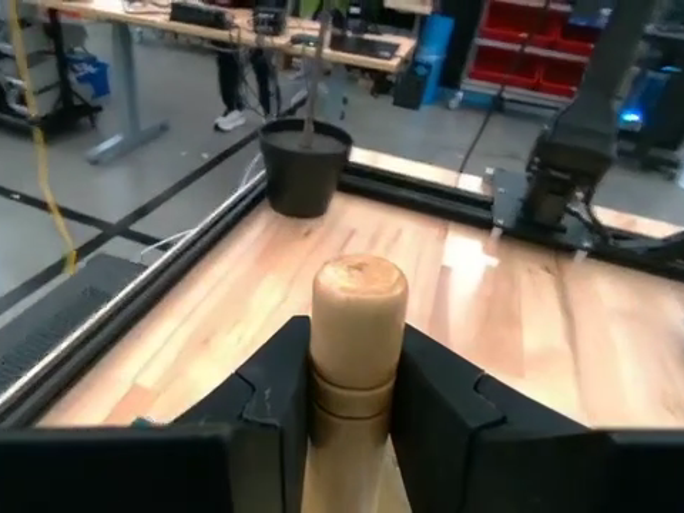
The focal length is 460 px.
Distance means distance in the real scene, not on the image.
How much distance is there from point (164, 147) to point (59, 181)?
2.258 feet

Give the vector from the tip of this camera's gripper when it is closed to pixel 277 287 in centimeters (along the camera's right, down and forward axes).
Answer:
(-7.0, 1.2, 36.9)

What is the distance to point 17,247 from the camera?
5.694 feet

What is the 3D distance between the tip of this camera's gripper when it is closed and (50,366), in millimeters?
320

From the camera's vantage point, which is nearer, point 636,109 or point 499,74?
point 636,109

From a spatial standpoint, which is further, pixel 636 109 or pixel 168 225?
pixel 636 109

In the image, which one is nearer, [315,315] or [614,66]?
[315,315]

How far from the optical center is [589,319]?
51.9 centimetres

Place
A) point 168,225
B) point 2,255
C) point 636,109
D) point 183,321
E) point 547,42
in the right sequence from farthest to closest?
point 547,42 → point 636,109 → point 168,225 → point 2,255 → point 183,321

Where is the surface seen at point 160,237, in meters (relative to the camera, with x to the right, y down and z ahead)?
(-0.793, -0.083, 1.951)

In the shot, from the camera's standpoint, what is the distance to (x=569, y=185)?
23.80 inches

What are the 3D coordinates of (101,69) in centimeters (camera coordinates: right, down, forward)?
(-166.7, -130.1, 306.6)

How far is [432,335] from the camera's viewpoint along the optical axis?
45.6 centimetres

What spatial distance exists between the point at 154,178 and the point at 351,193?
6.540ft

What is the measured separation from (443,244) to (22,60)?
234.2 cm

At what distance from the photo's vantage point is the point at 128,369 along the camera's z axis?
359 millimetres

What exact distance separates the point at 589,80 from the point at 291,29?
70.93 inches

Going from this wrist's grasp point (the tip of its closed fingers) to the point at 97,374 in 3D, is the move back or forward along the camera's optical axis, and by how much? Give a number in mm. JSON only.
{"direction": "forward", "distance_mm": 241}

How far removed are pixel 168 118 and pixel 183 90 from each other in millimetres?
666

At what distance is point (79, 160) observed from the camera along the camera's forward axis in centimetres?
240.0

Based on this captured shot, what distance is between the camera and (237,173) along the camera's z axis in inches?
100.79

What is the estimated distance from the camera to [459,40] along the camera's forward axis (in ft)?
13.757

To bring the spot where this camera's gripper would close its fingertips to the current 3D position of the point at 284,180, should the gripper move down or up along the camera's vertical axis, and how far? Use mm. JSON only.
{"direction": "up", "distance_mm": 114}

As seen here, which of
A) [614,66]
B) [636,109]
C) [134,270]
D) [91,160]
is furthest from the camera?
[636,109]

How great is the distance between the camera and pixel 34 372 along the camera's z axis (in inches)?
12.79

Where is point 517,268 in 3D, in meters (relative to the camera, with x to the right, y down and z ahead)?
(0.215, 0.015, 0.585)

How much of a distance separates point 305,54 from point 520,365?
1751mm
